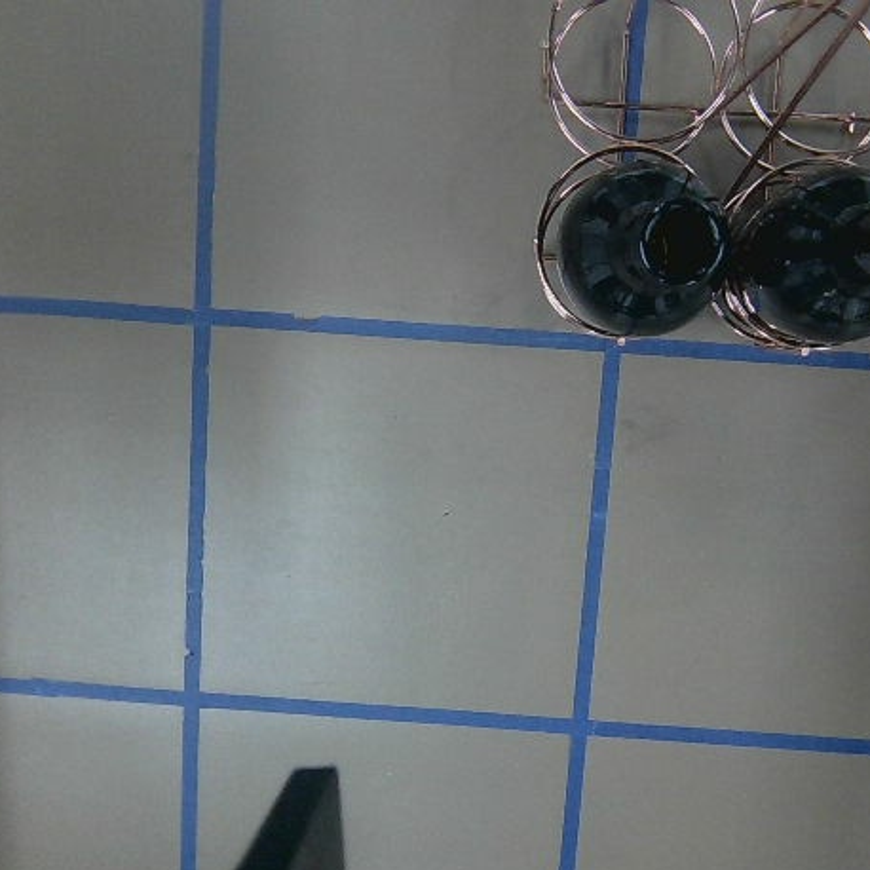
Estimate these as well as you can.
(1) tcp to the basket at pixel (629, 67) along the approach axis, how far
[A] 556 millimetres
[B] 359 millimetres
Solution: [B]
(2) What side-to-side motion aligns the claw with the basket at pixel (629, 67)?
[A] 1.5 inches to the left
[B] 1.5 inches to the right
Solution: [B]
